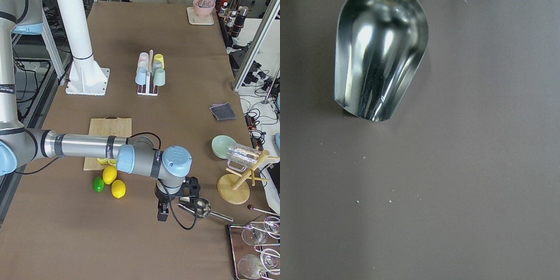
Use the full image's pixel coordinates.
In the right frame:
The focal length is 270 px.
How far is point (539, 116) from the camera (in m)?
0.344
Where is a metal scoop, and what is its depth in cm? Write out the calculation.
Pixel: (379, 58)
Opposite edges: (334, 58), (420, 61)
Size in the image = √((420 - 334)² + (61 - 58)²) = 86 px
Physical size ≈ 9.3 cm
Depth = focal length · physical size / size in the image = 270 · 9.3 / 86 = 29.2 cm
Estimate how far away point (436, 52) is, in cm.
33.0
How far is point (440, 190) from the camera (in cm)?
34.1
